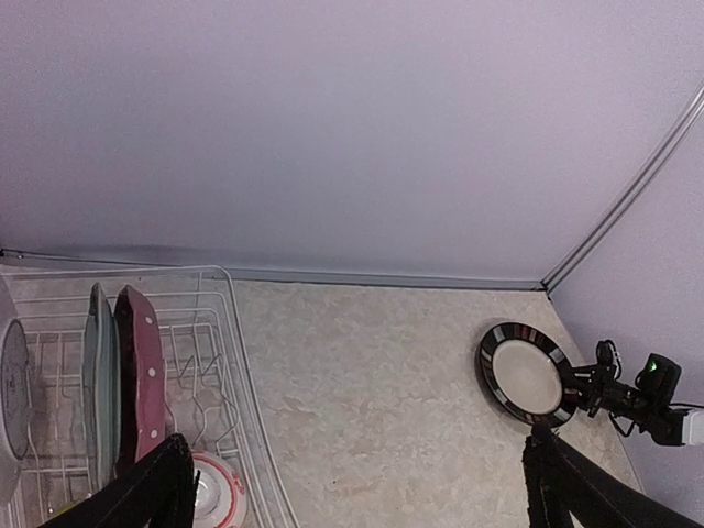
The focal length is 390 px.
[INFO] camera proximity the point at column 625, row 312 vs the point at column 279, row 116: The point at column 279, row 116
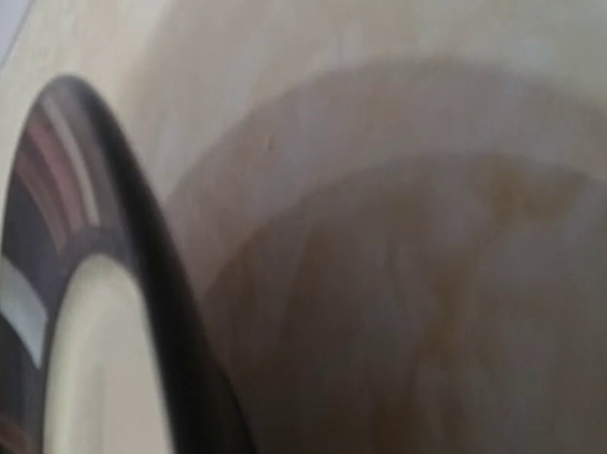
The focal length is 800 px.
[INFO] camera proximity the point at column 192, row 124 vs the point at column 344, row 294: The point at column 344, row 294
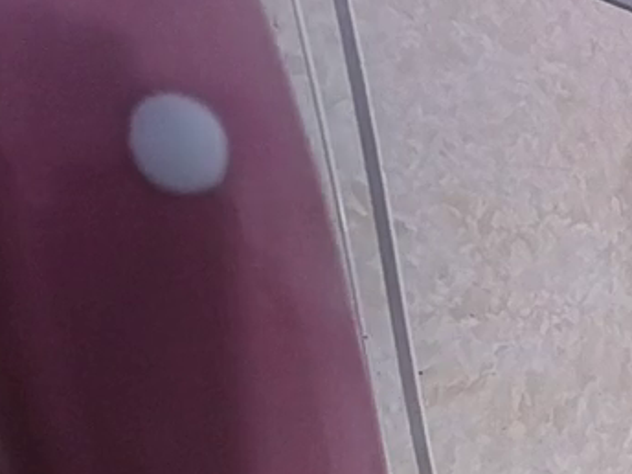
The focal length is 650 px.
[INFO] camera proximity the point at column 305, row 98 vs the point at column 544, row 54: The point at column 305, row 98
